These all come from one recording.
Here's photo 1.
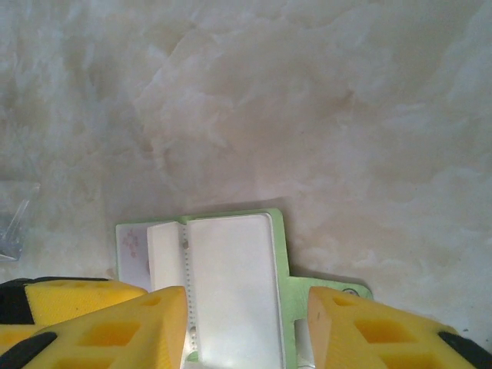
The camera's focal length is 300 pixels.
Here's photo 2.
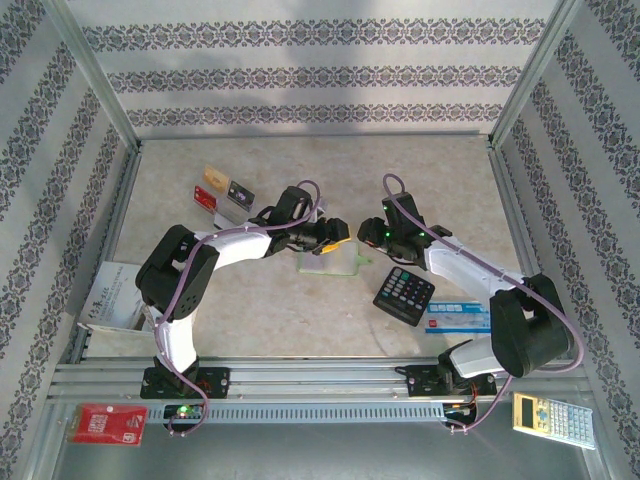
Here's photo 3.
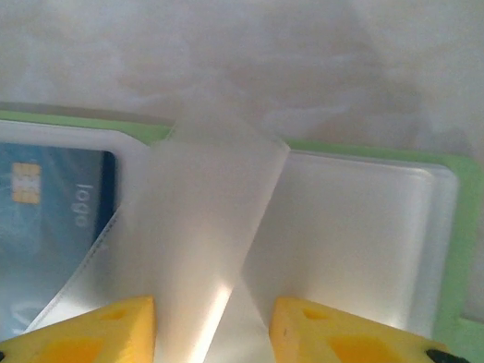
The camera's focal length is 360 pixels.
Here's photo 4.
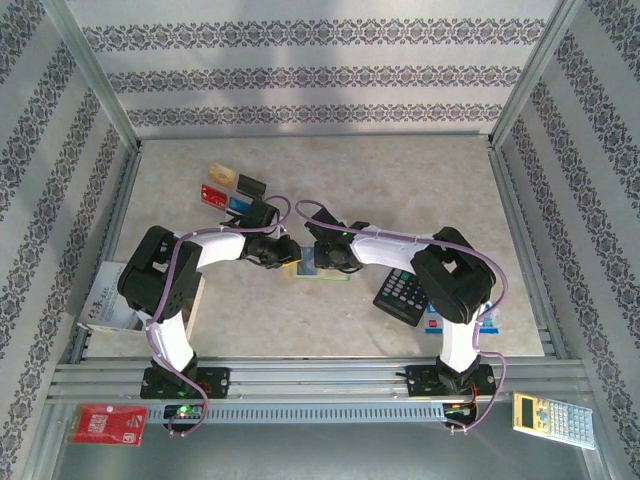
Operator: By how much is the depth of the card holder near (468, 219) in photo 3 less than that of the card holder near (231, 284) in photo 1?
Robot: 9.6 cm
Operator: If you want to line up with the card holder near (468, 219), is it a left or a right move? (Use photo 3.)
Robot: Right
